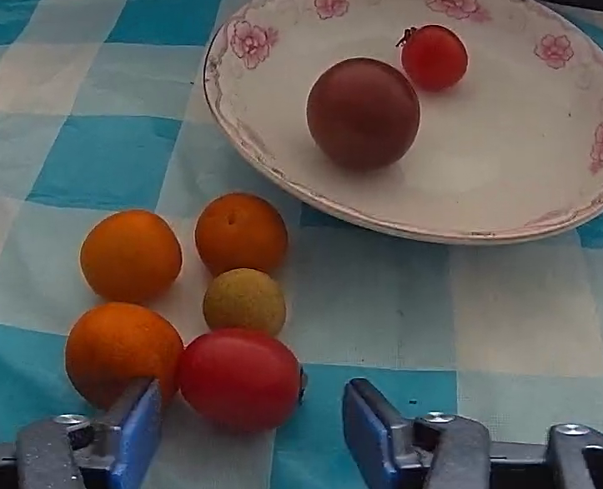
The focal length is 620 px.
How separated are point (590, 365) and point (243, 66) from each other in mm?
183

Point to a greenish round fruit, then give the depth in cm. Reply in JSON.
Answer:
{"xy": [245, 302], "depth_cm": 18.9}

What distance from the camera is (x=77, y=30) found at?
31.2cm

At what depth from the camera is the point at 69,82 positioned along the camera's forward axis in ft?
0.931

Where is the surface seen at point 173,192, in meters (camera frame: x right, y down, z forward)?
(-0.050, -0.021, 0.241)

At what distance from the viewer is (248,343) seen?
0.546 feet

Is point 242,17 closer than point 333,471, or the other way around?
point 333,471

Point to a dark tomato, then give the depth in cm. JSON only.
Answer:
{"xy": [364, 126], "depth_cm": 21.8}

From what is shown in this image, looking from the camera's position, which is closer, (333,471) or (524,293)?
(333,471)

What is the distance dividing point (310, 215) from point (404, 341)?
0.206 ft

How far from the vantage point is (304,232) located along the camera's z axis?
23.0cm

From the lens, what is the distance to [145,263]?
0.193 meters

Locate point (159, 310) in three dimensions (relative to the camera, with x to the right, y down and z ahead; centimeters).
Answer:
(-4.8, 2.2, 20.6)

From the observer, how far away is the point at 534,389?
0.621 ft

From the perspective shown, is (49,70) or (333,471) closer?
(333,471)

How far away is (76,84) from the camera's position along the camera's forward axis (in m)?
0.283

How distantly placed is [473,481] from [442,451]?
10 mm

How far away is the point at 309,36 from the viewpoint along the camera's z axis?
0.940 feet

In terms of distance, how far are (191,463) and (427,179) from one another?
0.138 m

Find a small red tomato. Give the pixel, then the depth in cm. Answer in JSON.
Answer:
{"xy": [434, 57], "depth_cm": 25.8}
